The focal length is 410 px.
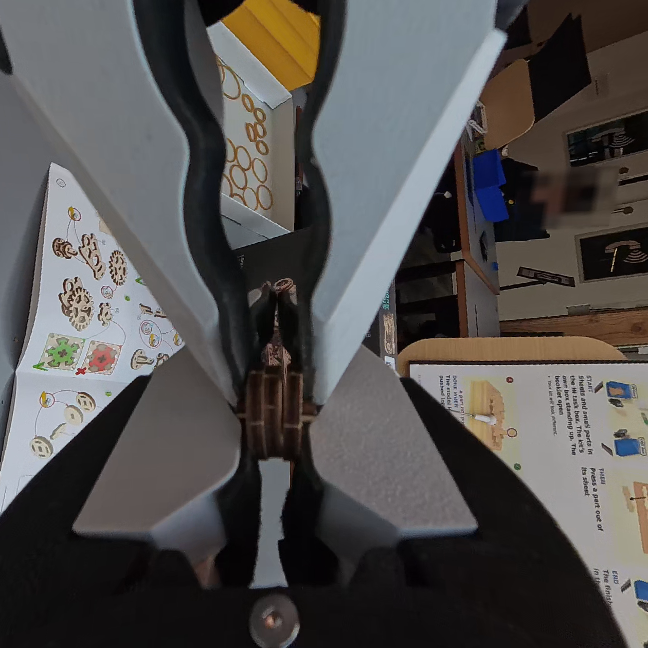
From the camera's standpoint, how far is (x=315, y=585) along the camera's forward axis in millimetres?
82

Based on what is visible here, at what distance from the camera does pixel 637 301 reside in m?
4.074

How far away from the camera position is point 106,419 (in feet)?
0.260

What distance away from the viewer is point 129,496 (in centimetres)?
6.5

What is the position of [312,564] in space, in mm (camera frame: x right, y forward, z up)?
(-3, 81, -48)

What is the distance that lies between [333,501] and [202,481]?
23 millimetres

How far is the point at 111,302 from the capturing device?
0.981 feet

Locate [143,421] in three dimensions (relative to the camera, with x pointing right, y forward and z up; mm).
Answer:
(-37, 79, -20)

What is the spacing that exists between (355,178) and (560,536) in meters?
0.062

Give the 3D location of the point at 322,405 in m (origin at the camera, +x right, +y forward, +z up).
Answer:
(-0.001, 0.086, -0.017)

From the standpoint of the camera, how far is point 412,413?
0.288 ft

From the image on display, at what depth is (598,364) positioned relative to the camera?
0.446 m

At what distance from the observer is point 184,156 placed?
0.056m

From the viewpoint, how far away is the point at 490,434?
0.445m

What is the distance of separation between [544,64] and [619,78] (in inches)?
137.44
